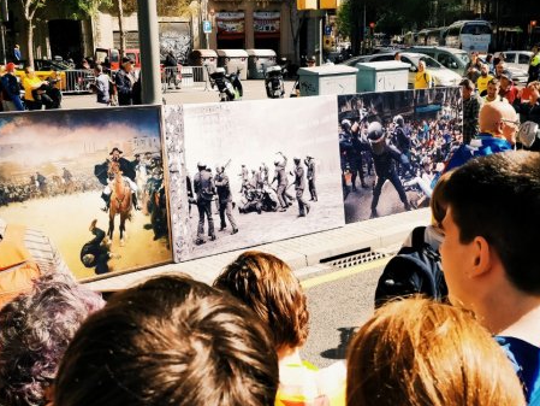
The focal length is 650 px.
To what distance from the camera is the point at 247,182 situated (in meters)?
7.01

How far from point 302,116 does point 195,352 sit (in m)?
6.55

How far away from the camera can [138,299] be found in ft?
3.59

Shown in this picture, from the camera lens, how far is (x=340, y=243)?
722cm

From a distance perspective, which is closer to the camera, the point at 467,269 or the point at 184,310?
the point at 184,310

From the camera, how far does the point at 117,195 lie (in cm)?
610

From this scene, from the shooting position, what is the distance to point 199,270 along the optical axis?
637cm

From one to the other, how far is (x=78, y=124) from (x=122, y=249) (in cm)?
124

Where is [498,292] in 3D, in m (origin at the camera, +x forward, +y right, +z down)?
(1.83, 0.64, 0.25)

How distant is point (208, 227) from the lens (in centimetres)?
677

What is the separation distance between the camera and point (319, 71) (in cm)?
1233

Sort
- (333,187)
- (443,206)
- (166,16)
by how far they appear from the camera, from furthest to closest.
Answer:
(166,16), (333,187), (443,206)

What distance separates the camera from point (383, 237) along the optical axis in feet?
24.6

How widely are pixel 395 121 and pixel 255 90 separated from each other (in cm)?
2262

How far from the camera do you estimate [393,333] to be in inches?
48.1

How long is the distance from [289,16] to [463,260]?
175ft

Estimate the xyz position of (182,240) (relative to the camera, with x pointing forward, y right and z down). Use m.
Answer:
(6.58, -0.88, 0.38)

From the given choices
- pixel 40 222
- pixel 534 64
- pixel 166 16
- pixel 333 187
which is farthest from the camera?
pixel 166 16

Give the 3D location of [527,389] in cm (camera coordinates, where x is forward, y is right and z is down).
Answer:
(155, 61, 44)

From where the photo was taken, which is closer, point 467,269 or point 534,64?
point 467,269

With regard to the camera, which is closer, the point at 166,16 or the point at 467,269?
the point at 467,269

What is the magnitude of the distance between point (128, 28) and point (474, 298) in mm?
47318

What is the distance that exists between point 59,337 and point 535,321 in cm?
135
